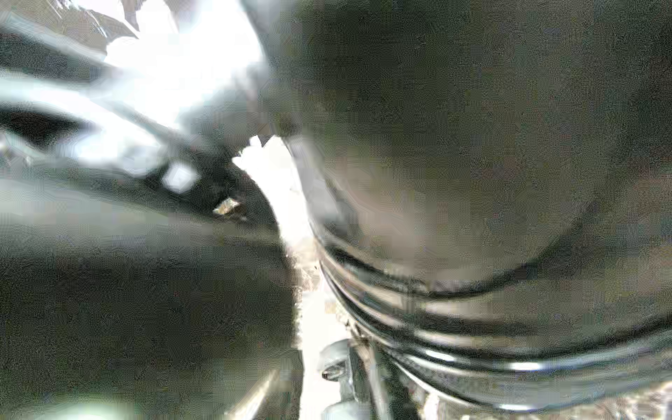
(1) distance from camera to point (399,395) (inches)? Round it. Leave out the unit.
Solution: 3
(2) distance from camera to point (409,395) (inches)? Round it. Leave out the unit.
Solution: 3
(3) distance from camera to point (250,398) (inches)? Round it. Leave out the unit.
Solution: 4
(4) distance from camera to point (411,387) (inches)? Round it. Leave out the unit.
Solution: 6
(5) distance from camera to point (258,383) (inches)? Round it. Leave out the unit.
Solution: 3
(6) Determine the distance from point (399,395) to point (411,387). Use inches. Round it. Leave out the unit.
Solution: 5
